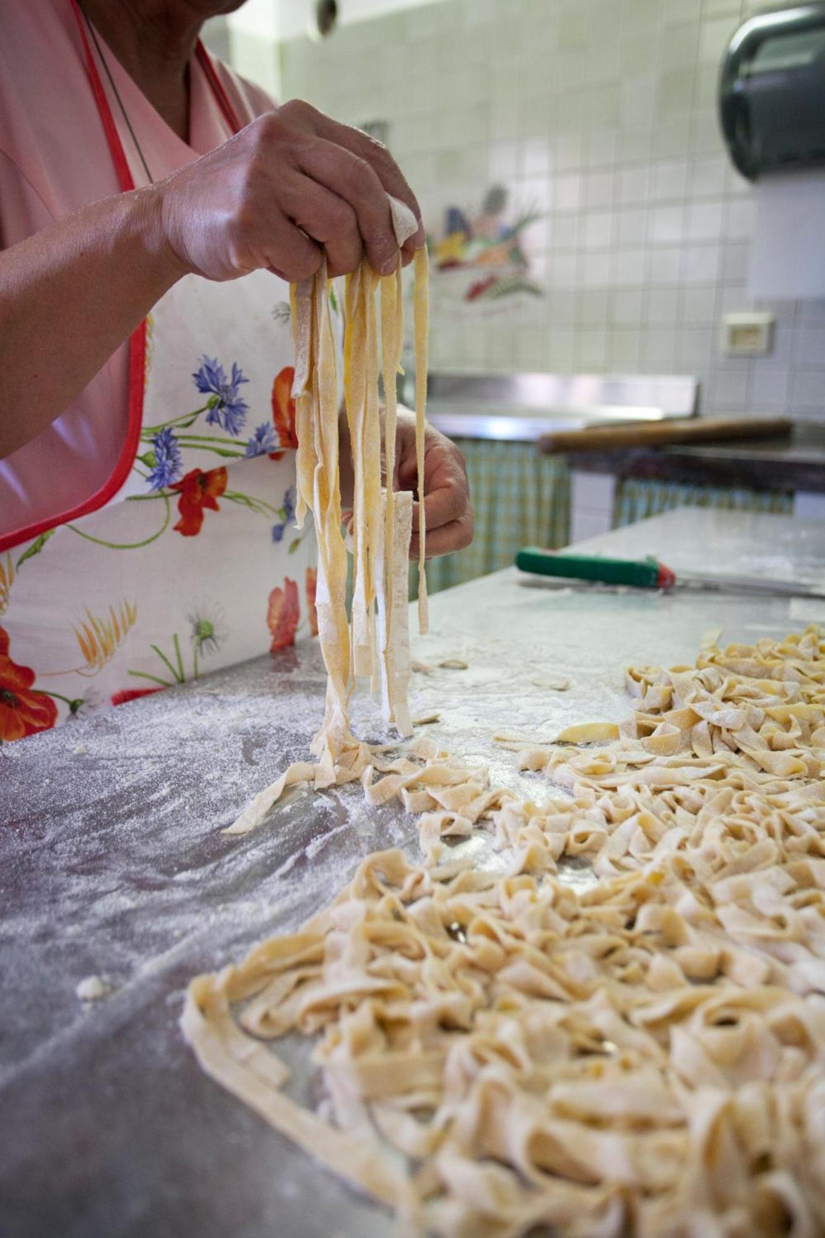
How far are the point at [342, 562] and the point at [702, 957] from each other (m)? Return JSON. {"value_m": 0.66}
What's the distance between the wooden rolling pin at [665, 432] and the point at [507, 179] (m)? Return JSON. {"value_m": 1.54}
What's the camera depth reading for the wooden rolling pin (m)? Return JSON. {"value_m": 2.98}
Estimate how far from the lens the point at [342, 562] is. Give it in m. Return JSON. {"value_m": 1.59}
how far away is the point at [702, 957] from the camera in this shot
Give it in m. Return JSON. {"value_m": 1.23}
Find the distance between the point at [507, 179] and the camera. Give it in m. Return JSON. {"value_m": 4.12}
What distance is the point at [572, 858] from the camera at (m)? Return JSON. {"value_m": 1.38}
